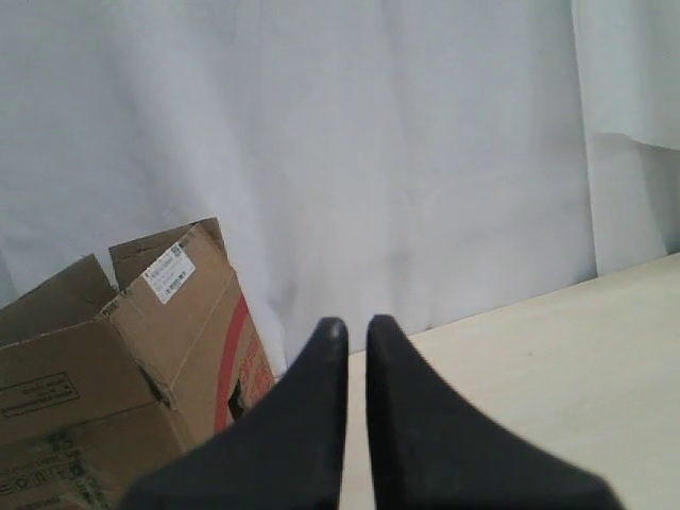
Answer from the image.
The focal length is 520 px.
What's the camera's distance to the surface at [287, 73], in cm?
62.7 centimeters

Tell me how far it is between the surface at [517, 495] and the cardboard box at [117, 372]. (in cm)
30.7 centimeters

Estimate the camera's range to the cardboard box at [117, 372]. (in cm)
31.4 centimeters

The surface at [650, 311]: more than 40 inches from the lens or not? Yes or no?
no

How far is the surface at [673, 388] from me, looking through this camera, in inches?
19.0 inches

